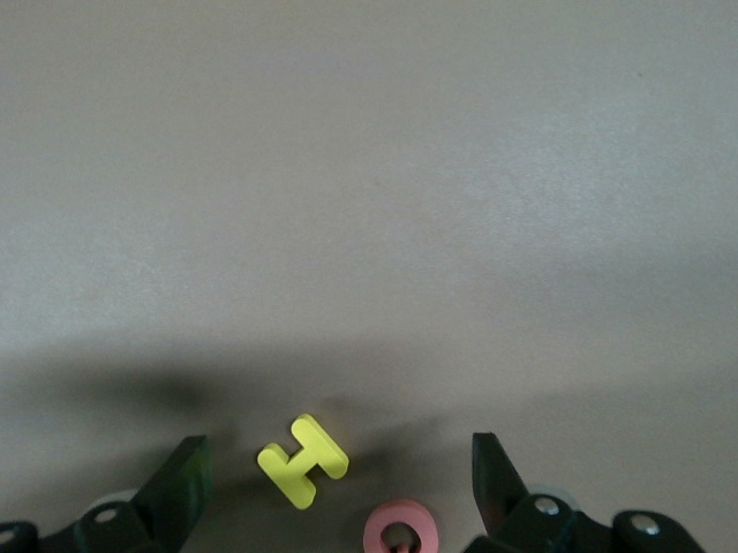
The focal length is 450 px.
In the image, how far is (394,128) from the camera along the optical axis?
0.671 feet

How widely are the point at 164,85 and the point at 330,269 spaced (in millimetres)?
118

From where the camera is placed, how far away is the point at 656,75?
202 mm

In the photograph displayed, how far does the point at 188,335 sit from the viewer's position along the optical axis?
20.5 cm

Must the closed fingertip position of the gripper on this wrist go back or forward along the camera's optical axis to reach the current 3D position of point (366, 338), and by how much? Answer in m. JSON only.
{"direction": "forward", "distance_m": 0.038}

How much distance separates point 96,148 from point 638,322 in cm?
26.3

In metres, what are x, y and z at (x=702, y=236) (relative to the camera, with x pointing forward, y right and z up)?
(0.199, 0.149, 0.019)

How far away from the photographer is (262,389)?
0.666ft

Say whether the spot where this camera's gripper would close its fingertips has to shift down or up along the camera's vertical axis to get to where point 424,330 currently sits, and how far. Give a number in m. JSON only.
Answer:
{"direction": "up", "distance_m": 0.036}

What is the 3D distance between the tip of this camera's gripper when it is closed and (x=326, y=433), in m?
0.040

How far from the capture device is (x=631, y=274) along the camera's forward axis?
199mm

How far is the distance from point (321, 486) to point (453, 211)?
13.8 centimetres

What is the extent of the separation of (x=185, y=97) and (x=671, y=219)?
23.1cm

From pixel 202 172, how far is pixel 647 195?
0.669 feet

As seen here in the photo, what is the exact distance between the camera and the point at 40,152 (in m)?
0.210

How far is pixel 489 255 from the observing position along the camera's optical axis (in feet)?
0.660

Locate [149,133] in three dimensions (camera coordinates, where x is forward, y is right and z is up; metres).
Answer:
(0.208, -0.105, 0.068)

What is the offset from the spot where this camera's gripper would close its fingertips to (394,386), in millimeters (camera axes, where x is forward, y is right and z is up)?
(37, 21, 11)

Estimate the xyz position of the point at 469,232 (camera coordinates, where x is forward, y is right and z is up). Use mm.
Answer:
(202, 44, 21)

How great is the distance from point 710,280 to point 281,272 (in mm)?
193

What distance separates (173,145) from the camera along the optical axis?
0.682 feet

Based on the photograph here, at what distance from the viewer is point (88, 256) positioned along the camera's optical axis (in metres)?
0.207
